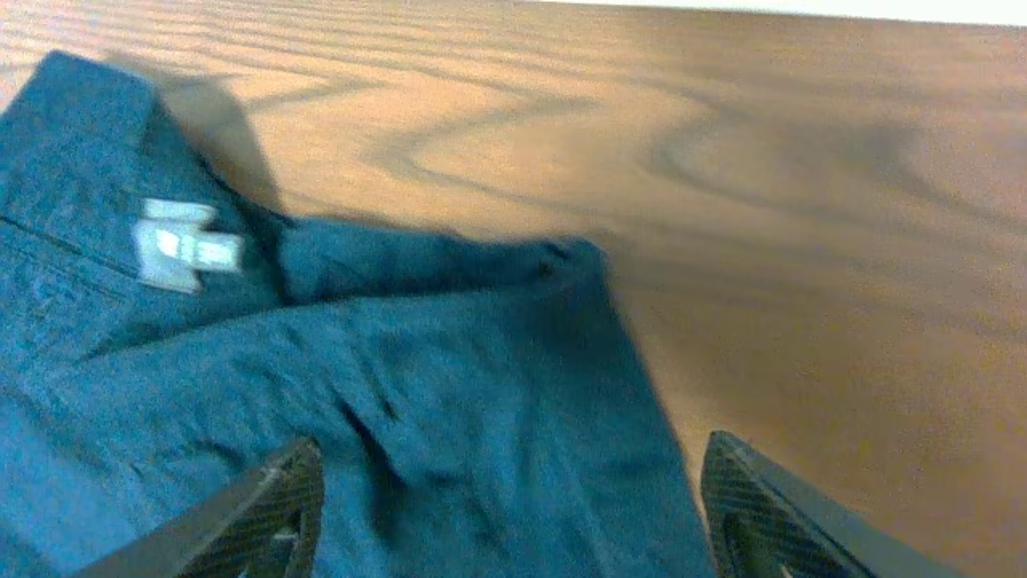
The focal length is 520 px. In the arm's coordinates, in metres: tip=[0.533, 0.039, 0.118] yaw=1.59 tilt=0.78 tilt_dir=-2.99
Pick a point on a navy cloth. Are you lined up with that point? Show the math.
Navy cloth: pixel (422, 347)
Spot straight below the gripper: (547, 474)
Offset right in the picture ≈ -0.049 m
Offset up in the picture ≈ 0.049 m
Picture right, in the arm's axes = (cos(yaw), sin(yaw)) = (cos(1.59), sin(1.59)) = (-0.019, 1.000)
Picture up, in the arm's axes = (-sin(yaw), cos(yaw)) = (-1.000, -0.019)
Move = offset right × picture right + offset up × picture up = -0.049 × (-0.019, 1.000) + 0.049 × (-1.000, -0.019) = (-0.048, -0.050) m
New position = tip + move = (0.533, 0.039) + (-0.048, -0.050) = (0.485, -0.011) m
Distance to move = √((-0.048)² + (-0.050)²) = 0.069 m
Lined up (within 0.02 m)? 0.069 ≥ 0.02, so no
